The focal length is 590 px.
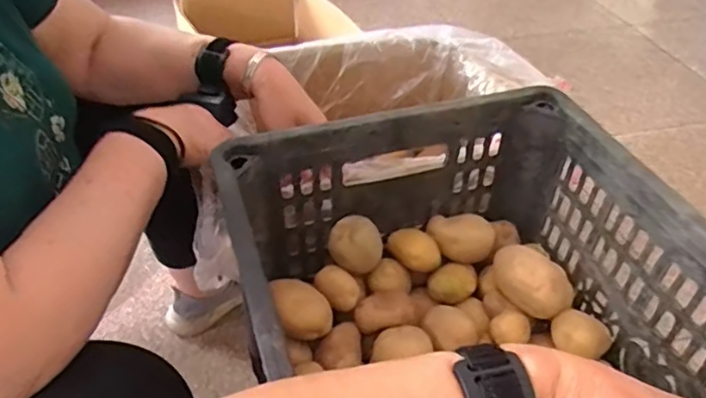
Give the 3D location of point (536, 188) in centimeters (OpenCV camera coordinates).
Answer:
(19.6, -1.1, 62.8)

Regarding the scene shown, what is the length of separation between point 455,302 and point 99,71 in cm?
46.0

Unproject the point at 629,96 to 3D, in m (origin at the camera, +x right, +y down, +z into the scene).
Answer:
(0.777, -0.286, 1.652)

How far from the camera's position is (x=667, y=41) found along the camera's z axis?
1.934 metres

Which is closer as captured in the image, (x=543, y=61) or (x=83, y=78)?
(x=83, y=78)

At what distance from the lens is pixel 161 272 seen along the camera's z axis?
3.712 ft

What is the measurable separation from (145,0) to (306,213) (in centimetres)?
225.7

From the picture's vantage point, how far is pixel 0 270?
1.231 feet

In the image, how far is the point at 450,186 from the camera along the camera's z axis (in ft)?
2.035

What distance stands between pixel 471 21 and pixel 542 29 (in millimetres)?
244

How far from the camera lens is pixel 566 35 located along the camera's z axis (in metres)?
1.946

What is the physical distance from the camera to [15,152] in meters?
0.492

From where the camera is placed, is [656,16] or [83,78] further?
[656,16]

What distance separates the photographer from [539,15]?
80.83 inches

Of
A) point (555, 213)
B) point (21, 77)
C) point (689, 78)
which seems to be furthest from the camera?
point (689, 78)

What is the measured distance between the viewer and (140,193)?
479 millimetres

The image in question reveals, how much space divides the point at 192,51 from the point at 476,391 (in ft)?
1.700

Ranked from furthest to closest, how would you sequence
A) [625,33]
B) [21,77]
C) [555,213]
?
[625,33], [555,213], [21,77]

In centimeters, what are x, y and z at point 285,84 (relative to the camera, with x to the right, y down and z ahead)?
(-7.3, -12.3, 63.4)

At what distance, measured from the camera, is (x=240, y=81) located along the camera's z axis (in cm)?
63.2

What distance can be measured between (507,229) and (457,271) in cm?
8.3

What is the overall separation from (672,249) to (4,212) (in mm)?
537

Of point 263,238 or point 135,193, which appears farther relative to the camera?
point 263,238
